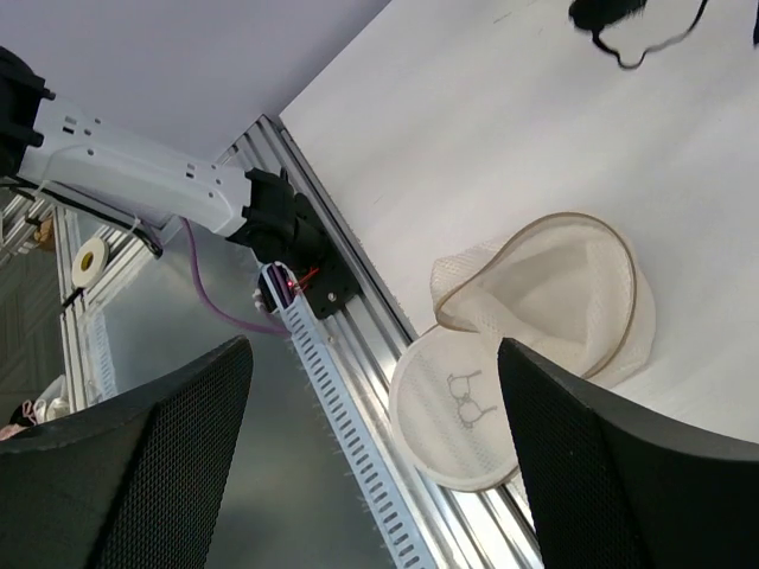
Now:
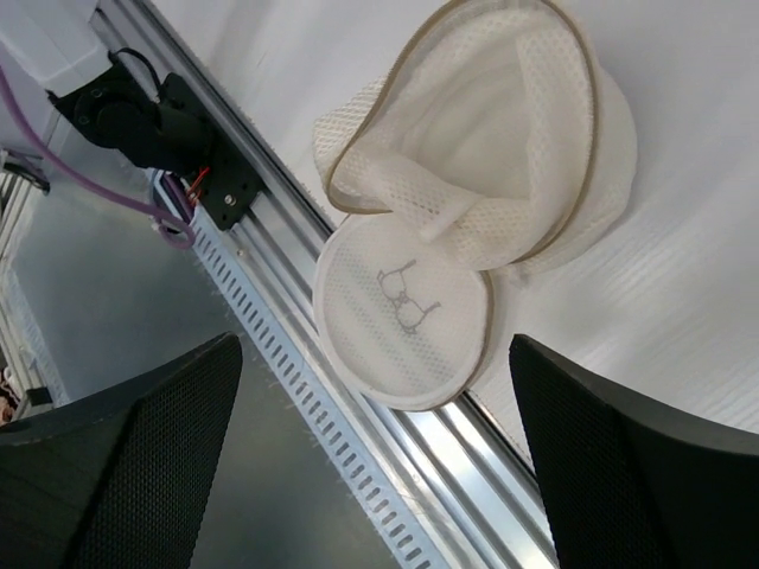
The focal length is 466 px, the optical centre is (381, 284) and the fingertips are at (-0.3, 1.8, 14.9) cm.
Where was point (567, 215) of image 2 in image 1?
[607, 358]
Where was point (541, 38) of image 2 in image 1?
[603, 246]
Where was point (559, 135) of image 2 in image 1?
[608, 306]
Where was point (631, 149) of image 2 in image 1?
[651, 322]
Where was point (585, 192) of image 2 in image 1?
[621, 345]
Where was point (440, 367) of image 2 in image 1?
[488, 458]
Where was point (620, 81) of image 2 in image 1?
[648, 279]
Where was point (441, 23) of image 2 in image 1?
[542, 223]
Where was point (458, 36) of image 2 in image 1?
[550, 232]
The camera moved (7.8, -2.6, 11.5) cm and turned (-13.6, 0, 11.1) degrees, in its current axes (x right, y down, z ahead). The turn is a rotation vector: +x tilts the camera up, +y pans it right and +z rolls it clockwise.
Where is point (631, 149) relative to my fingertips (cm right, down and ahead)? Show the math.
Same point in image 1: (651, 322)
Lens distortion: small, but the shift is too small to rely on once the turn is undone
Depth ≈ 27.3 cm
Right of the camera ≈ 14.8 cm
Down from the camera ≈ -8.0 cm
Offset = (right, down, depth) − fingertips = (14.8, -8.0, 27.3) − (-0.3, 1.8, 14.9) = (15.1, -9.8, 12.4) cm
Between the fingers? no
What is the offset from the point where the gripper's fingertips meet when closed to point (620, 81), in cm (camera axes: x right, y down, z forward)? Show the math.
Same point in image 1: (648, 279)
Lens distortion: small, but the shift is too small to rely on once the turn is undone
Depth ≈ 28.3 cm
Right of the camera ≈ 14.7 cm
Down from the camera ≈ -12.5 cm
Offset = (right, down, depth) − fingertips = (14.7, -12.5, 28.3) − (-0.3, 1.8, 14.9) = (15.0, -14.3, 13.4) cm
Between the fingers? no
